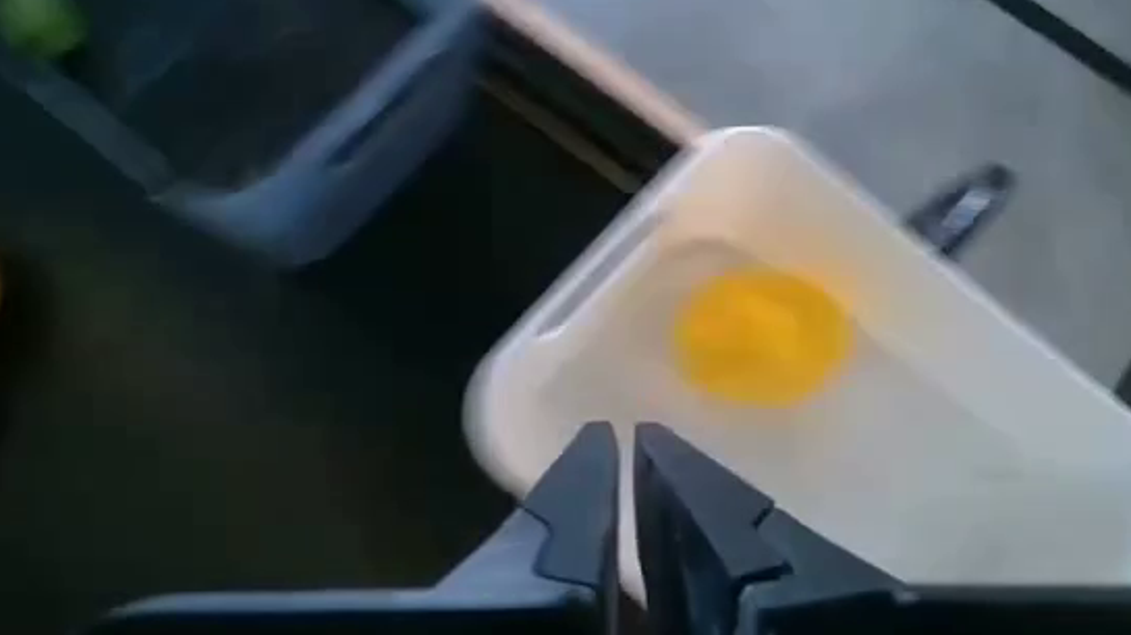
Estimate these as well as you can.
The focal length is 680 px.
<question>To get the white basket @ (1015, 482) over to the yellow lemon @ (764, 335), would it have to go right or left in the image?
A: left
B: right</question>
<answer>A</answer>
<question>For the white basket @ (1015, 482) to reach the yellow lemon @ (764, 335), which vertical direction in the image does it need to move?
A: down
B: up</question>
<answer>B</answer>
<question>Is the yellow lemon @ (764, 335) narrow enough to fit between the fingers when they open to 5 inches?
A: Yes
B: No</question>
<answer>A</answer>
